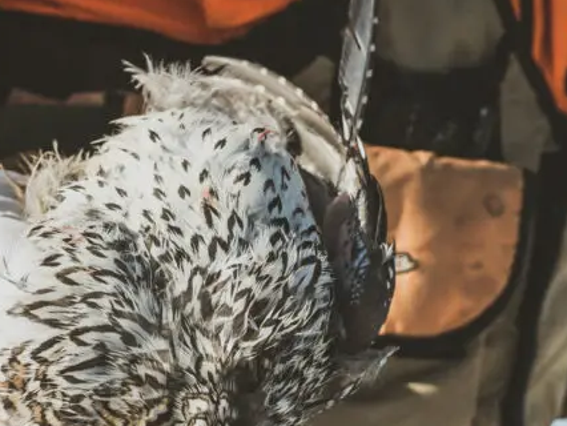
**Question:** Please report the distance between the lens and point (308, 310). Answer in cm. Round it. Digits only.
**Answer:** 63

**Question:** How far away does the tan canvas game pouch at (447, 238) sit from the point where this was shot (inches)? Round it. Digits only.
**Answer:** 36

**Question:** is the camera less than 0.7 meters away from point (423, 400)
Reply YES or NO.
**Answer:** NO.

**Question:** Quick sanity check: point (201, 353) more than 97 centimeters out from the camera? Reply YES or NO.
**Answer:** NO.

